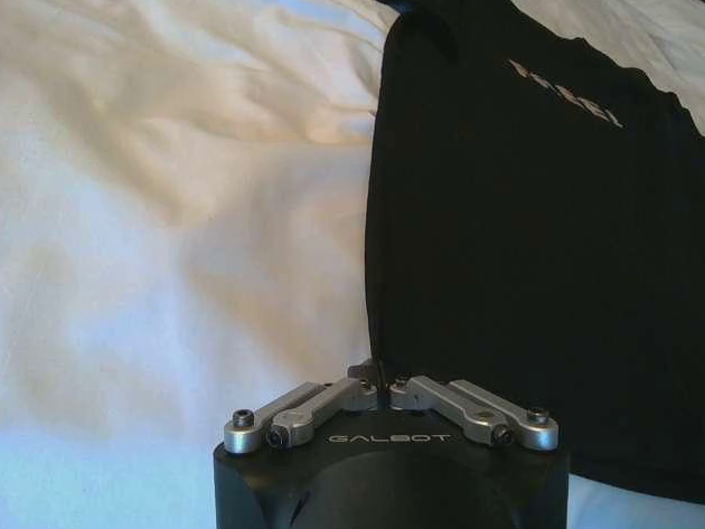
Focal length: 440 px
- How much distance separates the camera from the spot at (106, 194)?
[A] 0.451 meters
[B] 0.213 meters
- B
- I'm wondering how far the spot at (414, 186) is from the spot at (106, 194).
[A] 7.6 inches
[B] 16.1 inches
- A
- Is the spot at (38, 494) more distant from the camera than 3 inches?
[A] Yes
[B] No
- A
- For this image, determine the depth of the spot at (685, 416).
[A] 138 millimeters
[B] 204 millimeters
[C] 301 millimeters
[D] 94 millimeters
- C
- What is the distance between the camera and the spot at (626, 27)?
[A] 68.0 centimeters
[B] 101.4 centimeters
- B
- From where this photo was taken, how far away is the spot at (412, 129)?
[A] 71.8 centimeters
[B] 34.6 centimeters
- B
